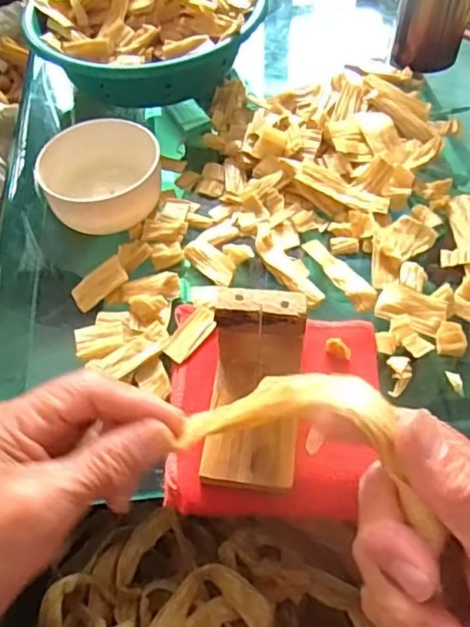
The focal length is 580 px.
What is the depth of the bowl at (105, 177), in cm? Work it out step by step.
Edge pixels: (33, 177), (161, 177)
Actual size ≈ 11.4 cm
Apparent size = 161 - 33 = 128 px
Distance = focal length · actual size / apparent size = 580 · 11.4 / 128 = 51.7 cm
